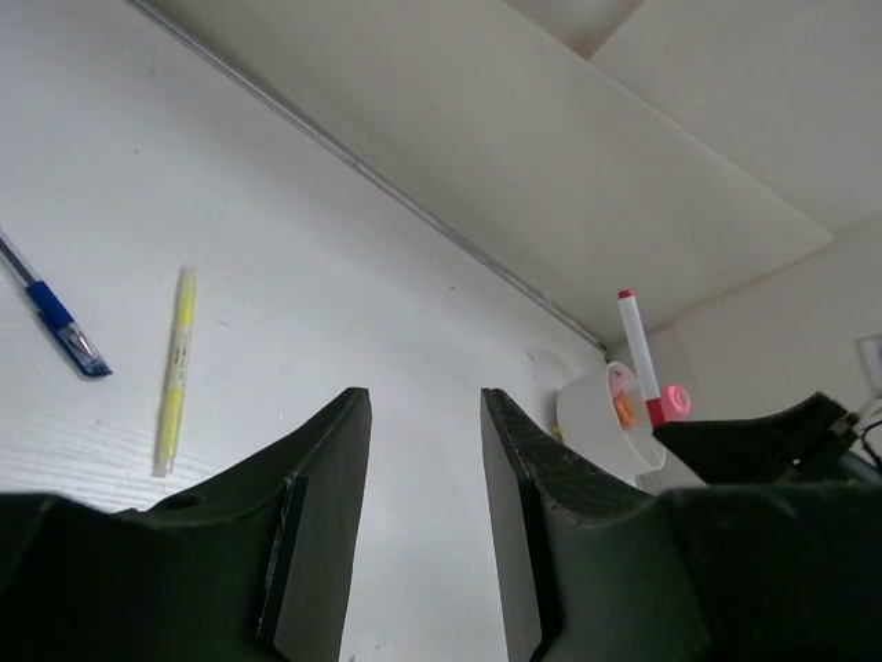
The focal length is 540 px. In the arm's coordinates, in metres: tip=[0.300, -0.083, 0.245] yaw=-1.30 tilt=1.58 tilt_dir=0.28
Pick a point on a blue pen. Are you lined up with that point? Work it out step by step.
Blue pen: at (53, 313)
Going straight down, the gripper lands at: (96, 574)
Error right in the picture: about -0.077 m
Error up in the picture: about 0.124 m
Picture right, in the arm's axes = (cos(yaw), sin(yaw)) = (cos(-1.30), sin(-1.30)) = (0.267, -0.964)
Picture up, in the arm's axes = (-sin(yaw), cos(yaw)) = (0.964, 0.267)
Move = error right * picture right + error up * picture up = -0.077 * (0.267, -0.964) + 0.124 * (0.964, 0.267) = (0.099, 0.107) m
New position = tip + move = (0.300, -0.083) + (0.099, 0.107) = (0.399, 0.024) m
Length of the move = sqrt(0.099^2 + 0.107^2) = 0.146 m
Lined up (within 0.02 m)? 0.146 >= 0.02, so no
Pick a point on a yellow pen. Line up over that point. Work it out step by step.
Yellow pen: at (179, 352)
Going straight down, the gripper lands at: (96, 574)
Error right in the picture: about -0.005 m, ignoring height (the point only appears right of the landing spot because of the viewpoint)
Error up in the picture: about 0.139 m
Picture right, in the arm's axes = (cos(yaw), sin(yaw)) = (cos(-1.30), sin(-1.30)) = (0.267, -0.964)
Picture up, in the arm's axes = (-sin(yaw), cos(yaw)) = (0.964, 0.267)
Move = error right * picture right + error up * picture up = -0.005 * (0.267, -0.964) + 0.139 * (0.964, 0.267) = (0.133, 0.042) m
New position = tip + move = (0.300, -0.083) + (0.133, 0.042) = (0.433, -0.041) m
Length of the move = sqrt(0.133^2 + 0.042^2) = 0.139 m
Already lined up (within 0.02 m)? 0.139 >= 0.02, so no
